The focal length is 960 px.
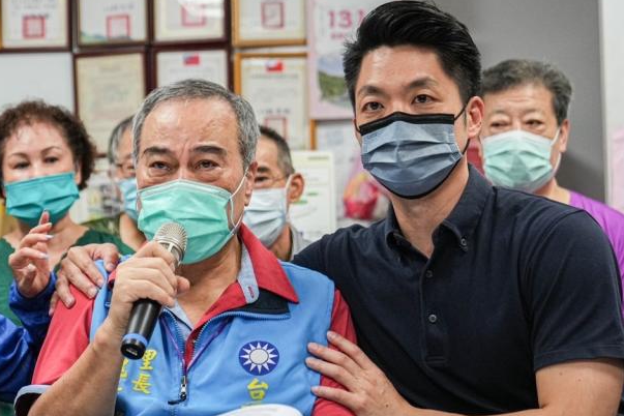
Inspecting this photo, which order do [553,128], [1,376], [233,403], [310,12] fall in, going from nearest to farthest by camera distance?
[233,403] → [1,376] → [553,128] → [310,12]

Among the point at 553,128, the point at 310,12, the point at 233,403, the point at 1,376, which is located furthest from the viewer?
the point at 310,12

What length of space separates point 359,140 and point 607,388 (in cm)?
64

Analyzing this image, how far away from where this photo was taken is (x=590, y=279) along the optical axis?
1.64 meters

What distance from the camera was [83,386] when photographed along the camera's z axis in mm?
1488

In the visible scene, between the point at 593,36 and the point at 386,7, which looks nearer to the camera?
the point at 386,7

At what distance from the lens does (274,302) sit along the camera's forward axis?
173cm

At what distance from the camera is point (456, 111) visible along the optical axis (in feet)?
6.05

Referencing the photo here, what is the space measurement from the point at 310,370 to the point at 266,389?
9 centimetres

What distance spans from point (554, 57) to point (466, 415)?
3.08 meters

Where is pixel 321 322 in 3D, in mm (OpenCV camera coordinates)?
(16, 207, 1740)

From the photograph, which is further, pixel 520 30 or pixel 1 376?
pixel 520 30

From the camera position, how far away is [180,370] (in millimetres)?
1648

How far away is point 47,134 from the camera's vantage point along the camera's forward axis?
272cm

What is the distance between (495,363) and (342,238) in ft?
1.34

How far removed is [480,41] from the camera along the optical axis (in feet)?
14.6

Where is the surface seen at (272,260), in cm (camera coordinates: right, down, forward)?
(-8, 10, 182)

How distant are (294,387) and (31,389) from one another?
1.47 feet

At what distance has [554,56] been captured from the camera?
447 centimetres

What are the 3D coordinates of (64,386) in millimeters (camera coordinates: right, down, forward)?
(-396, 286, 1508)

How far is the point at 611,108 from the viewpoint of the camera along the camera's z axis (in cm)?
336

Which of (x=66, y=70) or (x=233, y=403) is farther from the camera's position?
(x=66, y=70)

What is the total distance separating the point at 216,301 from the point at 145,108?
0.40 meters
